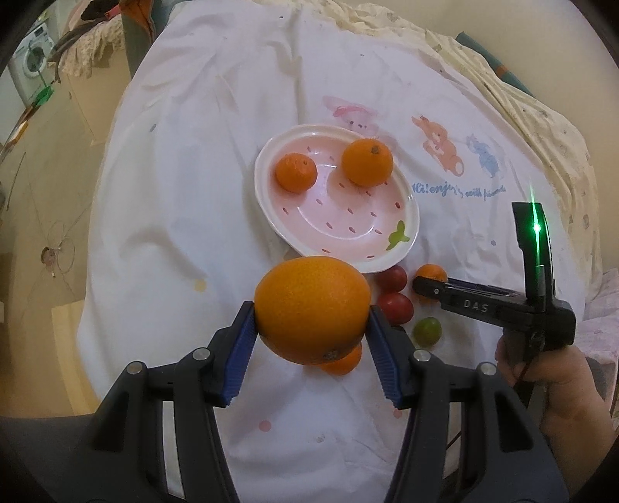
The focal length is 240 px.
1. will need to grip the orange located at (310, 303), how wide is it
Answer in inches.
Close to 2.1 in.
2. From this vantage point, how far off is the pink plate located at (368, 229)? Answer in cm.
It's 27.0 cm away.
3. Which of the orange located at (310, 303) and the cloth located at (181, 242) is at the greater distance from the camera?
It would be the cloth.
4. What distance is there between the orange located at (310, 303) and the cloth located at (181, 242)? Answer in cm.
The distance is about 13.2 cm.
